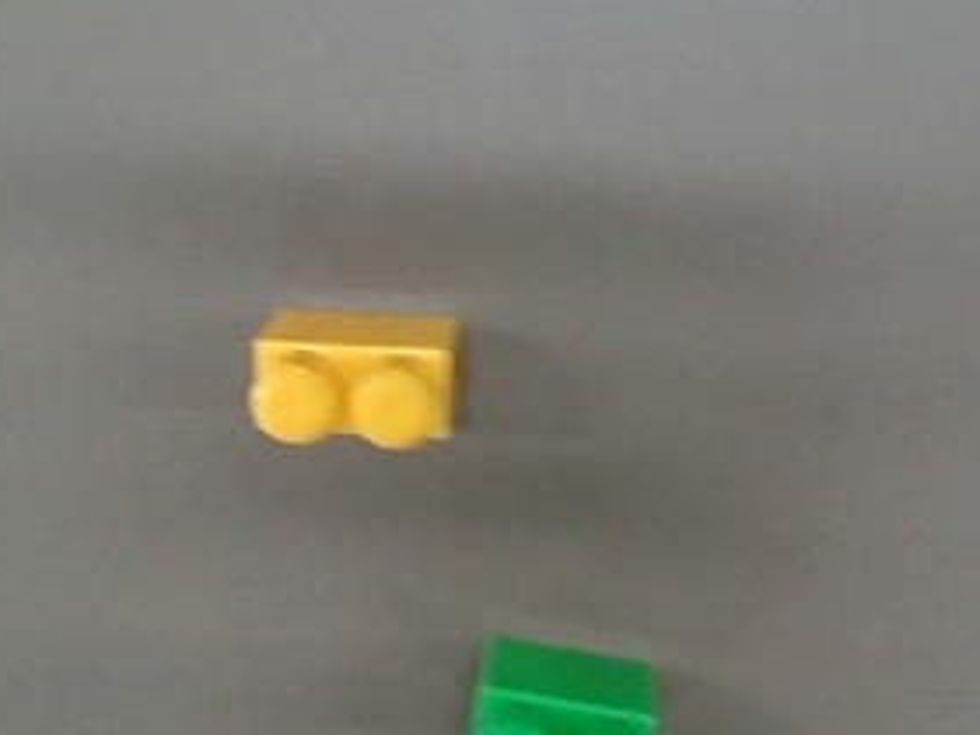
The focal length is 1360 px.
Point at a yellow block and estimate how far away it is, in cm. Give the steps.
Position in the image: (337, 369)
Edges: (254, 375), (453, 384)
Apparent size = √((453 − 254)² + (384 − 375)²) = 199 px
Real size ≈ 6.4 cm
Depth = focal length × real size / apparent size = 1360 × 6.4 / 199 = 43.7 cm
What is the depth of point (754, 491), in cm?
49.3
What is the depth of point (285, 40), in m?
0.444
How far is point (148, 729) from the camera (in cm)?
53.4
